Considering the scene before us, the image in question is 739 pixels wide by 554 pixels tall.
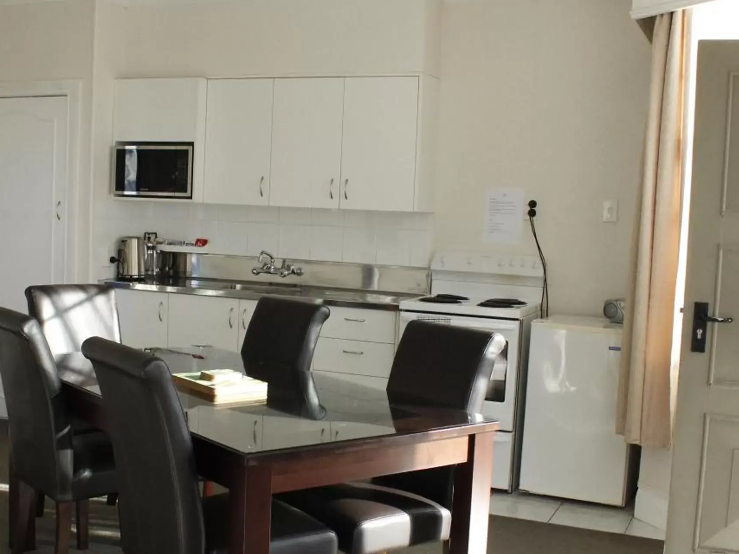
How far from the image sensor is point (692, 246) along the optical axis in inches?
146

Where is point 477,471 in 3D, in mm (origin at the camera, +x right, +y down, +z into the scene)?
(315, 571, 3185)

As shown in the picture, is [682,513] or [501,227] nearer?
[682,513]

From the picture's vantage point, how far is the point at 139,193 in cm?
594

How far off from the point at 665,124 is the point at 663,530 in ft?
5.80

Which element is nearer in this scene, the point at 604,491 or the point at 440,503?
the point at 440,503

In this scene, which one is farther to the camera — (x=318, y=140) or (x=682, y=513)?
(x=318, y=140)

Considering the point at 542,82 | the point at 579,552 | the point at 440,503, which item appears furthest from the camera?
the point at 542,82

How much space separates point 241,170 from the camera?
5866 millimetres

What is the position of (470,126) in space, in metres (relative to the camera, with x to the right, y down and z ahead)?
(0.52, -0.79, 5.73)

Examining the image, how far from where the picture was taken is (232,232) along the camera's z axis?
6225mm

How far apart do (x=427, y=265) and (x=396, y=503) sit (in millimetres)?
2707

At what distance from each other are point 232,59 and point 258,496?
12.3 ft

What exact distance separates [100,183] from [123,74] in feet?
2.16

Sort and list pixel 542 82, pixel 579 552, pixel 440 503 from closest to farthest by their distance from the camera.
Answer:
pixel 440 503 < pixel 579 552 < pixel 542 82

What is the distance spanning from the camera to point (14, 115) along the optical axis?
6101 mm

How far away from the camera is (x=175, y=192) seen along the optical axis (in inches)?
232

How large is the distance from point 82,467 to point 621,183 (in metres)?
3.12

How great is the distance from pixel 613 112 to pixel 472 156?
73cm

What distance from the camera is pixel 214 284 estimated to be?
609 centimetres

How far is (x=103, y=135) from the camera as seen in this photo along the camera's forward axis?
19.6ft

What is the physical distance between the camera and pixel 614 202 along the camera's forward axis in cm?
545

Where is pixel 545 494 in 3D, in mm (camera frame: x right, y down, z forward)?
(819, 1016, 5093)
